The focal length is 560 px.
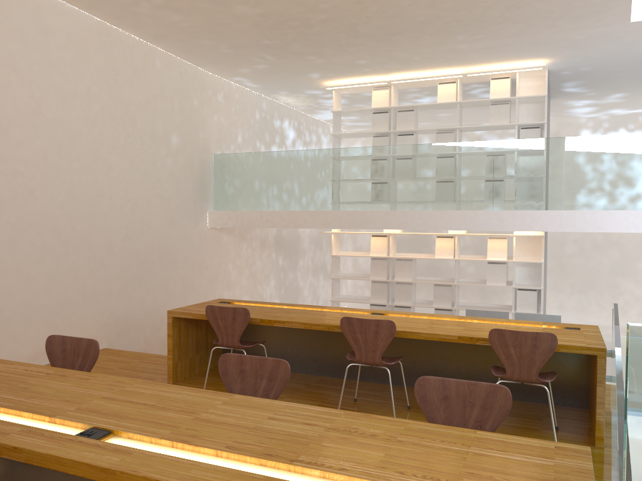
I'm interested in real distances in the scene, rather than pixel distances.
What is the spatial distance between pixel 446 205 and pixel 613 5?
248cm

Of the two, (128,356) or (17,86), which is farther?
(128,356)

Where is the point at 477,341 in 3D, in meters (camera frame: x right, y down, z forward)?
(1.00, 0.65, 3.56)

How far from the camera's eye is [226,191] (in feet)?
24.4

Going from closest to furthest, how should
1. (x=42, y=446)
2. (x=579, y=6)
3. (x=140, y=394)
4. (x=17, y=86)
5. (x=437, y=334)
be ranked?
(x=42, y=446)
(x=140, y=394)
(x=437, y=334)
(x=17, y=86)
(x=579, y=6)

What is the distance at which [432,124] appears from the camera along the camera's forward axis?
1130cm

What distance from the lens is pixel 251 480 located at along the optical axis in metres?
1.59

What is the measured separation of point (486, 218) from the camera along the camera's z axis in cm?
604

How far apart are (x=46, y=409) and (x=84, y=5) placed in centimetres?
444

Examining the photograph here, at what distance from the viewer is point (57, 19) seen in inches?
204

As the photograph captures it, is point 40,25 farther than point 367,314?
Yes

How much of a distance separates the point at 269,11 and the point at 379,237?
11.5 ft

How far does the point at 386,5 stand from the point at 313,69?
2.08 metres

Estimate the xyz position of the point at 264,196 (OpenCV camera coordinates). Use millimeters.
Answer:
(-729, -566, 7222)

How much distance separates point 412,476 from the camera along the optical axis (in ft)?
5.30

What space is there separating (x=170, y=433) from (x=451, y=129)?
628 centimetres

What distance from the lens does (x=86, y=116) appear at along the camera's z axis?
5.50m

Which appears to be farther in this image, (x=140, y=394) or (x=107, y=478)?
(x=140, y=394)

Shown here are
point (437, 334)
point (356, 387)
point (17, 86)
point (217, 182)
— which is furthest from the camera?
point (217, 182)

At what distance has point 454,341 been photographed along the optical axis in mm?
3611

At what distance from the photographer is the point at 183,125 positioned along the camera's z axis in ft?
22.7

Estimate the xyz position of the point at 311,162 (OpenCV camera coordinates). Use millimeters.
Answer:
(-114, -975, 6947)

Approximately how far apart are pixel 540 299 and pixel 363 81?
12.5ft
